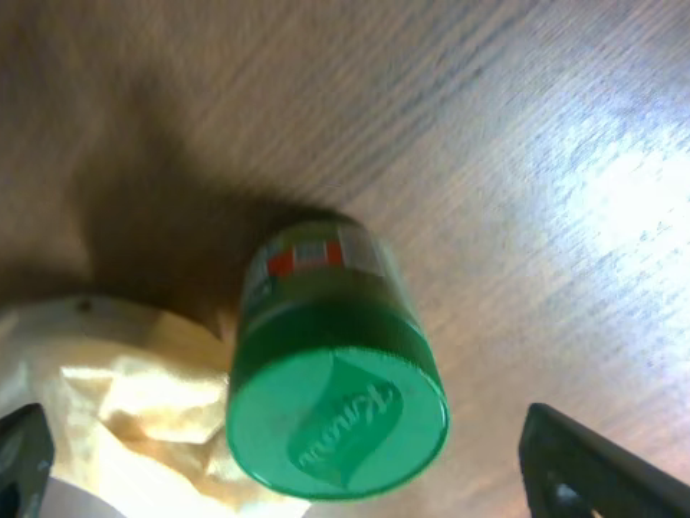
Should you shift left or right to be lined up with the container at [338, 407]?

right

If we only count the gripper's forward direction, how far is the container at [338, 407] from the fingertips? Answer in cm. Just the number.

2.9

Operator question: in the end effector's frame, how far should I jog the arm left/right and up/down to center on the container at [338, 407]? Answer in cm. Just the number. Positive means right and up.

1.3, -2.0

